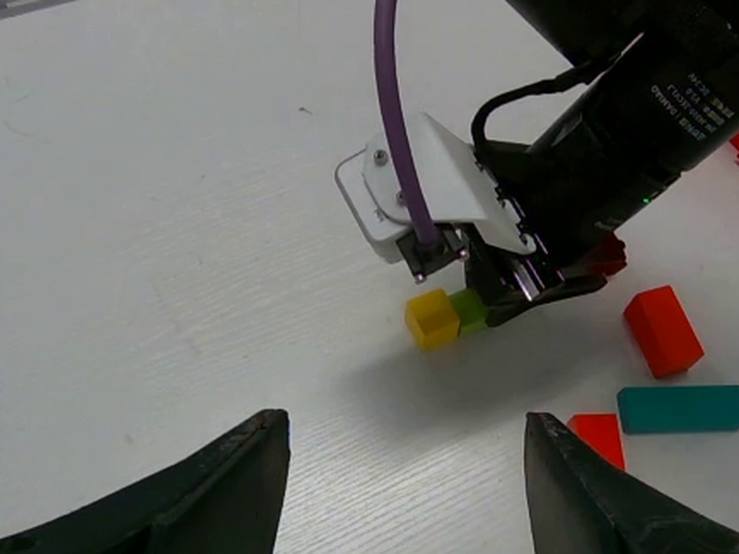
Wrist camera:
Query: How wide is the red block at (657, 323), so I know how far to open the claw, in centimetres?
Result: 3.1
Query: How wide is the yellow cube at (430, 314), so I know how far to open the claw, in centimetres?
Result: 2.9
Query: How long do you think the red block at (657, 323) is, in centimetres?
Result: 5.3
